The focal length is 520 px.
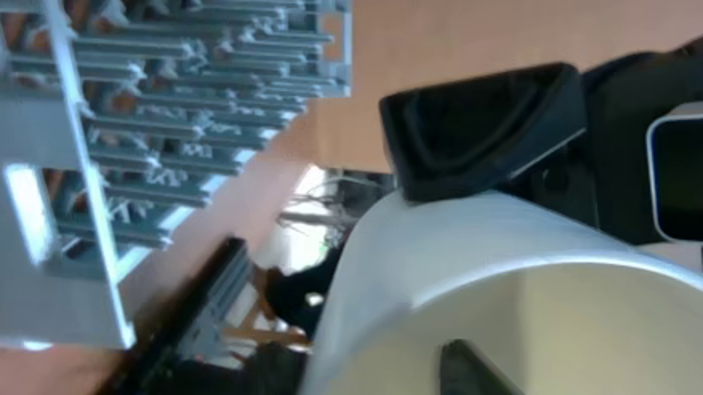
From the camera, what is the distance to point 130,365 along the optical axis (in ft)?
1.514

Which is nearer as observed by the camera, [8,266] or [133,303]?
[8,266]

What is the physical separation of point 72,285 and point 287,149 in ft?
1.756

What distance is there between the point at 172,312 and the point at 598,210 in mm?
442

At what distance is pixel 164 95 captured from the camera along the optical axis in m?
0.427

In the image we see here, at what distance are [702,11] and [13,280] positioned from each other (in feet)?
2.875

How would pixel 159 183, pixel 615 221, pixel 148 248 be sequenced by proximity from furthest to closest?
1. pixel 159 183
2. pixel 148 248
3. pixel 615 221

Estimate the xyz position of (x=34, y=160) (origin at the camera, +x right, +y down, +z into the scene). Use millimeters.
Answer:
(-146, -17, 240)

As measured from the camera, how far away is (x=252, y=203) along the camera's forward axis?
2.248ft

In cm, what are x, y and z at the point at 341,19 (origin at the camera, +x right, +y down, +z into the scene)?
(-1.2, -22.1, 64.1)

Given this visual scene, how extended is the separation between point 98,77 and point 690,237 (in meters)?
0.279

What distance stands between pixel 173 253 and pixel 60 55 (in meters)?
0.320

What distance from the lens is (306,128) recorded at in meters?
0.865

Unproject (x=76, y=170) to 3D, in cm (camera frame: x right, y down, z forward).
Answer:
(-12.6, -1.3, 23.9)

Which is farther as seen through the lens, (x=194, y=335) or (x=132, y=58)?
(x=194, y=335)

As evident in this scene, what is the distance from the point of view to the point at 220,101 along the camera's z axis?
440 mm

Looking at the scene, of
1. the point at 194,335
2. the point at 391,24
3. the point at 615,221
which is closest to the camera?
the point at 615,221

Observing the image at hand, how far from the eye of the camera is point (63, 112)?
8.91 inches

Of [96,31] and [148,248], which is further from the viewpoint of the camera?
[96,31]

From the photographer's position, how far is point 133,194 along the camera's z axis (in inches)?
14.72

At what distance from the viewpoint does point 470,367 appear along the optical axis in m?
0.081

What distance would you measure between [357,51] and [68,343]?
65.2 cm

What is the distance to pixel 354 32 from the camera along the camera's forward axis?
0.822 m
